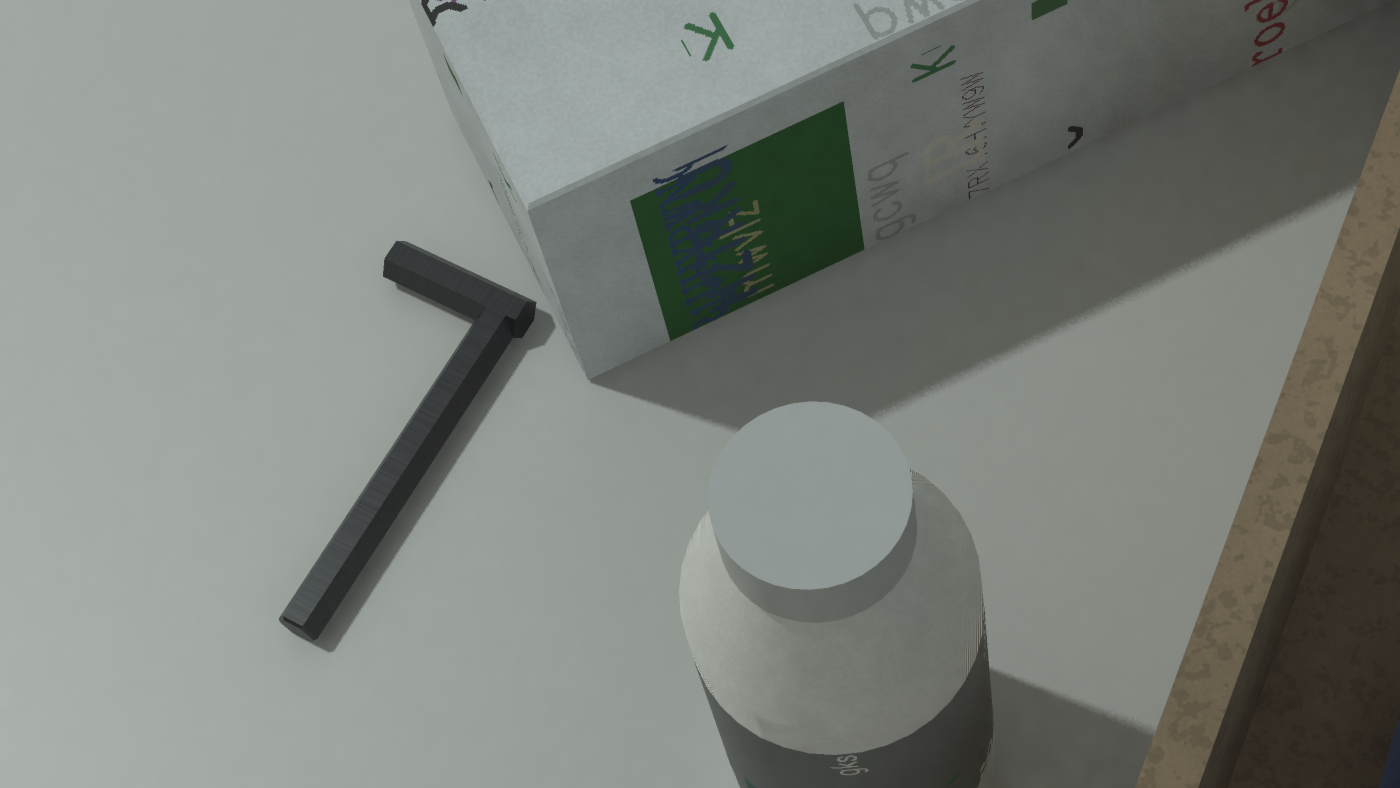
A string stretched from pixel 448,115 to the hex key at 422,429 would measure 77 millimeters.
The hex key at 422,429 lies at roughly 539 millimeters from the camera.
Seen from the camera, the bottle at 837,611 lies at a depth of 405 millimeters.
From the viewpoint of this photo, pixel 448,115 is 579 millimeters away.
